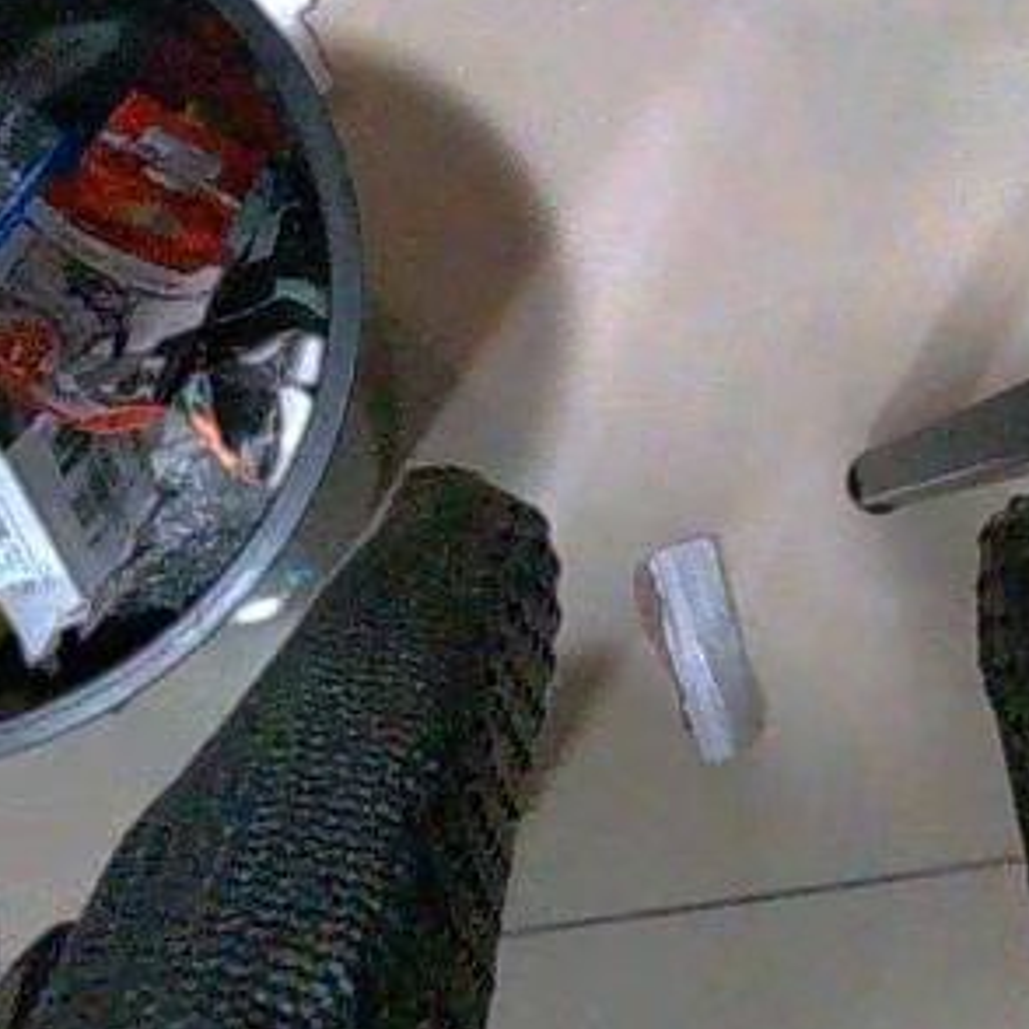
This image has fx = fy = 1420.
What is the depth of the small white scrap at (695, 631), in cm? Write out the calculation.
Actual size ≈ 9.6 cm
Opposite edges: (672, 543), (730, 760)
Apparent size = sqrt((730 - 672)^2 + (760 - 543)^2) = 225 px
Distance = focal length * actual size / apparent size = 1420 * 9.6 / 225 = 60.6 cm
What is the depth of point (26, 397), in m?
0.417
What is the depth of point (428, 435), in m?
0.610
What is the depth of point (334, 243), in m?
0.386
